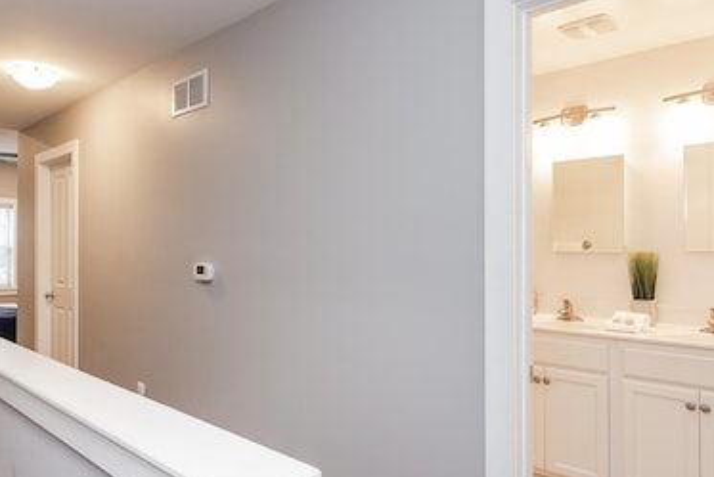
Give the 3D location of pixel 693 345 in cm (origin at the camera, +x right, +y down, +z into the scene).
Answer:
(148, 48, 246)

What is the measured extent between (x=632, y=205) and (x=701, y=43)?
2.85 feet

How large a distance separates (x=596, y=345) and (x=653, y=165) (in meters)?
1.07

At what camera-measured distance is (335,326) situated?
7.02ft

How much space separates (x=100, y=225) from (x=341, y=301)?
7.71 ft

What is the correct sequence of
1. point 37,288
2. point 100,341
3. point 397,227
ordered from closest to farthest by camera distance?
point 397,227
point 100,341
point 37,288

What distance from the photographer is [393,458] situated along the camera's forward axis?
1925 millimetres

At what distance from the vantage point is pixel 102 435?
1068mm

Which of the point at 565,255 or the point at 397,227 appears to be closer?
the point at 397,227

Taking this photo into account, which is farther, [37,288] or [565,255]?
[37,288]

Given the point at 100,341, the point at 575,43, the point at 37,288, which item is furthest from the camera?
the point at 37,288

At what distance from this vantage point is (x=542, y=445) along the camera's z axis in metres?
2.91

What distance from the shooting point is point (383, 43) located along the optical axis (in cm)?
199

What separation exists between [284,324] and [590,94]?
89.6 inches

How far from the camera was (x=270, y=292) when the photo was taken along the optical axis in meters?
2.43

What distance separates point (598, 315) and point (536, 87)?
1441mm

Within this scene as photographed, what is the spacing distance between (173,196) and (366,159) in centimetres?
147

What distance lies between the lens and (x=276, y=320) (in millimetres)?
2398

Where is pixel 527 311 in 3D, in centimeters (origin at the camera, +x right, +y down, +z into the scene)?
(50, 22, 164)

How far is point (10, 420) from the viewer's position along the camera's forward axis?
1.54 meters

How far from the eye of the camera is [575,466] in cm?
279

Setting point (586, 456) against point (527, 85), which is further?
point (586, 456)

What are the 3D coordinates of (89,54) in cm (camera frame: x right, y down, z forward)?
(-155, -105, 301)
